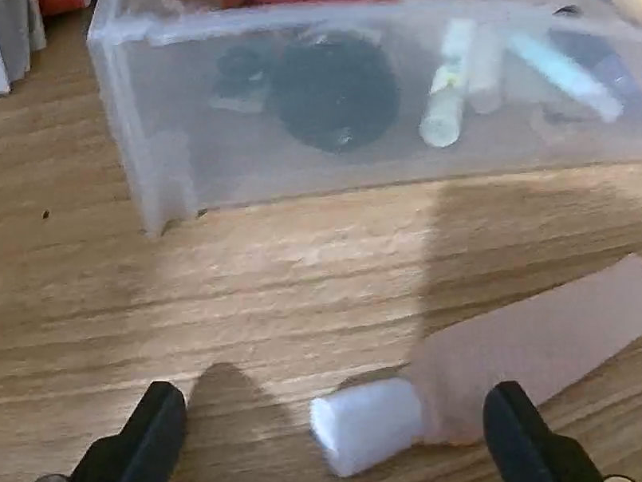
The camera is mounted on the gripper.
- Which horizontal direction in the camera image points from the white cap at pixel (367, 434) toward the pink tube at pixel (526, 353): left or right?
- Right.
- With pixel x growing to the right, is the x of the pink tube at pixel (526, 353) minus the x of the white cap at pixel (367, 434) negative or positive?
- Positive.
